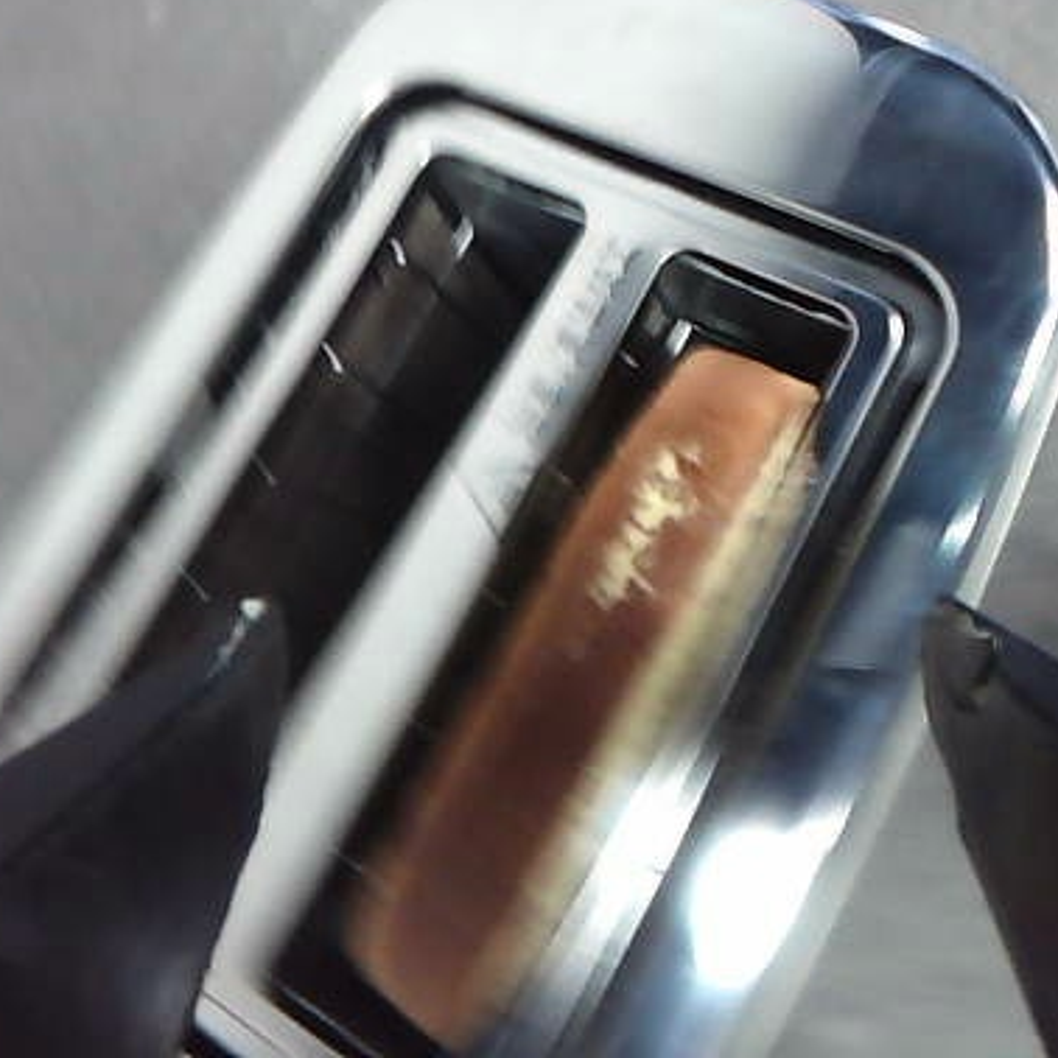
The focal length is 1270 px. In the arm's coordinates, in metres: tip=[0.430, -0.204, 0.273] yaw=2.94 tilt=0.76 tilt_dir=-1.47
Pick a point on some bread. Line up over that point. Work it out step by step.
Bread: at (661, 555)
Where the gripper would land: (663, 677)
Error right in the image: about 0.001 m
Error up in the image: about 0.015 m
Image right, in the arm's axes = (cos(yaw), sin(yaw)) = (cos(2.94), sin(2.94)) = (-0.980, 0.200)
Image up, in the arm's axes = (-sin(yaw), cos(yaw)) = (-0.200, -0.980)
Move = error right * image right + error up * image up = 0.001 * (-0.980, 0.200) + 0.015 * (-0.200, -0.980) = (-0.004, -0.014) m
Target = tip + move = (0.430, -0.204) + (-0.004, -0.014) = (0.426, -0.218) m
Distance to move = sqrt((-0.004)^2 + (-0.014)^2) = 0.015 m
Lined up before the move (within 0.02 m)? 0.015 < 0.02, so yes
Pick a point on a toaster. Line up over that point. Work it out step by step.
Toaster: at (589, 160)
Where the gripper would land: (663, 677)
Error right in the image: about -0.023 m
Error up in the image: about 0.102 m
Image right, in the arm's axes = (cos(yaw), sin(yaw)) = (cos(2.94), sin(2.94)) = (-0.980, 0.200)
Image up, in the arm's axes = (-sin(yaw), cos(yaw)) = (-0.200, -0.980)
Move = error right * image right + error up * image up = -0.023 * (-0.980, 0.200) + 0.102 * (-0.200, -0.980) = (0.002, -0.105) m
Target = tip + move = (0.430, -0.204) + (0.002, -0.105) = (0.432, -0.309) m
Distance to move = sqrt(0.002^2 + (-0.105)^2) = 0.105 m
Lined up before the move (within 0.02 m)? 0.105 >= 0.02, so no
